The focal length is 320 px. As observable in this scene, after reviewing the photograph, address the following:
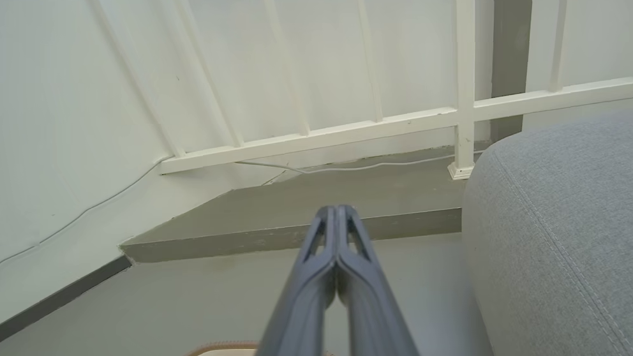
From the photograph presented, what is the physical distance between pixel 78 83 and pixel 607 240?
1015 mm

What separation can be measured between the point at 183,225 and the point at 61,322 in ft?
1.292

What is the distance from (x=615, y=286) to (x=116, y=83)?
1.004m

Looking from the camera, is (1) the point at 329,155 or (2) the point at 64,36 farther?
(1) the point at 329,155

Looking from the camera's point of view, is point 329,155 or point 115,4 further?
point 329,155

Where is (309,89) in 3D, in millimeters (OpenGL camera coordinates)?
(-22, 282, -1008)

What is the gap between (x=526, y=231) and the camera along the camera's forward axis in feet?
0.981

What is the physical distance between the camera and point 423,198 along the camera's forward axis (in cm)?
76.1

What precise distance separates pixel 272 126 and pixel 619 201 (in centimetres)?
94.2

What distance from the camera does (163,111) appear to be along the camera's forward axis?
34.61 inches

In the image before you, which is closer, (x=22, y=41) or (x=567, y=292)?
(x=567, y=292)

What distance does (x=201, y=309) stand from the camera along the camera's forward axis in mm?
728

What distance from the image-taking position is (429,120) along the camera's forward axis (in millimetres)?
742

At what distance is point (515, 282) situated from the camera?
0.969 ft

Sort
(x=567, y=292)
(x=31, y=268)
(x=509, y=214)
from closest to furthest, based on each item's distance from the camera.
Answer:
(x=567, y=292)
(x=509, y=214)
(x=31, y=268)

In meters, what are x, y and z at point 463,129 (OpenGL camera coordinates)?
(0.356, 0.116, -0.742)

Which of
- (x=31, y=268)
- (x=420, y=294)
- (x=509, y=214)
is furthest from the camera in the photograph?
(x=31, y=268)

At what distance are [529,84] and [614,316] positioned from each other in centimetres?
83.8

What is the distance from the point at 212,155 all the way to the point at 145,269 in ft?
1.316

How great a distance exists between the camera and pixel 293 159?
1.063 m

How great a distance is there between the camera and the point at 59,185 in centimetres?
79.6

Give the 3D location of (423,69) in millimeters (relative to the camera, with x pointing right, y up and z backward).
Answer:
(320, 324, -926)

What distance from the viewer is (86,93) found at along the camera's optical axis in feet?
2.570
